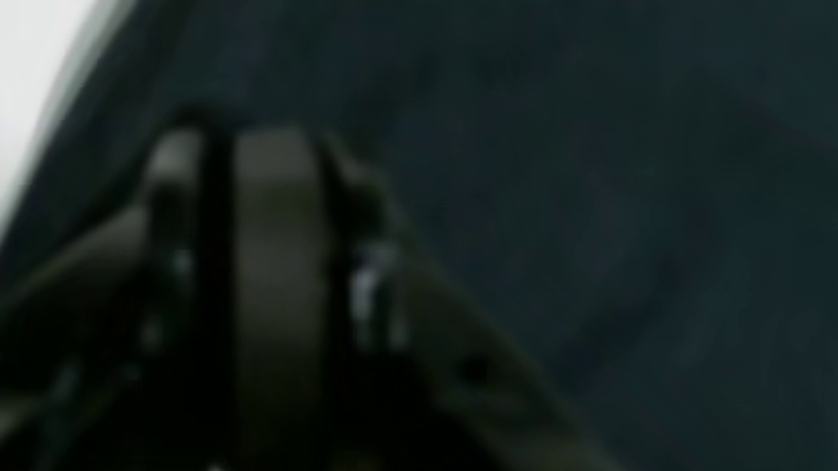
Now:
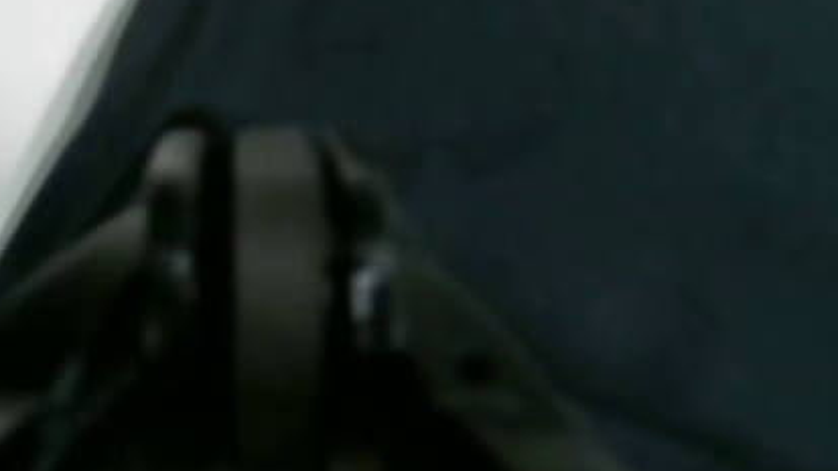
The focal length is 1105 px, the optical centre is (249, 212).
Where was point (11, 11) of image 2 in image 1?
out of view
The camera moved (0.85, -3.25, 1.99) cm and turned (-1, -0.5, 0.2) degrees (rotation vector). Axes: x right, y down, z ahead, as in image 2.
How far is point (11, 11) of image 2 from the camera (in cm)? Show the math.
In image 1: out of view, so can't triangulate
Estimated depth ≈ 22.6 cm
